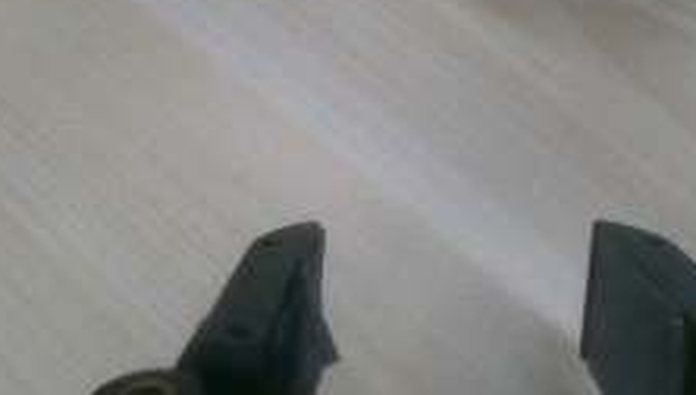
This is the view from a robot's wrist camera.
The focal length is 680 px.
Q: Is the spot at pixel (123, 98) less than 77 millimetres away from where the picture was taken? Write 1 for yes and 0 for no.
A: 0
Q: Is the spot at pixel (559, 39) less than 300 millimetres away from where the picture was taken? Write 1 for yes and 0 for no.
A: 1
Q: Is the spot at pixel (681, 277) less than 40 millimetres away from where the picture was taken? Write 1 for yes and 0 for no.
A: 0
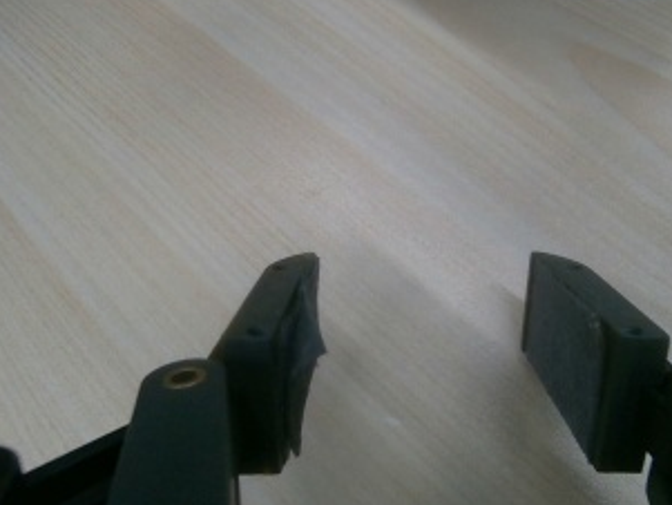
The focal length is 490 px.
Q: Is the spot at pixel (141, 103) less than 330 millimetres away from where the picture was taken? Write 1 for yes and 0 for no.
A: 1
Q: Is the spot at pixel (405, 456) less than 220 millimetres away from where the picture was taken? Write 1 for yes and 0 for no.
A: 1
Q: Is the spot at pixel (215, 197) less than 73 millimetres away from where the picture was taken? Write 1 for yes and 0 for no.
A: 0
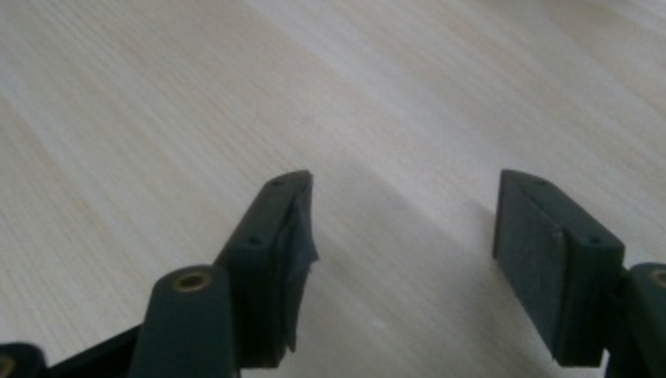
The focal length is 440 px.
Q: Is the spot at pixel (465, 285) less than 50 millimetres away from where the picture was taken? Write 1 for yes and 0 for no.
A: 0
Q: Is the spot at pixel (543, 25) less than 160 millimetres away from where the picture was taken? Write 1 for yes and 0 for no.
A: 1
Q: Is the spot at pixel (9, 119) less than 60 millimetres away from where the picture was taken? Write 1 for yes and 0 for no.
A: 0
